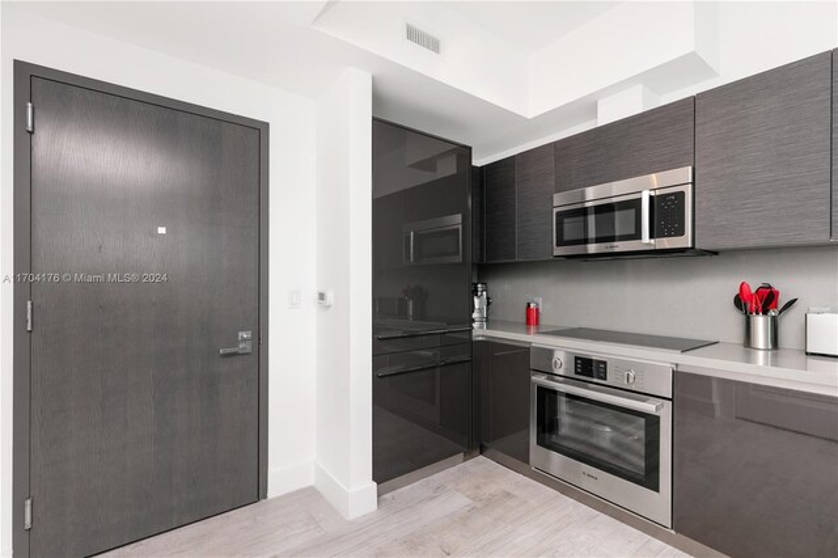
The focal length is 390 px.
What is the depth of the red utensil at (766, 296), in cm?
192.2
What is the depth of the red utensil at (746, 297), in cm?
197.1
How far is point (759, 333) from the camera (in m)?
1.910
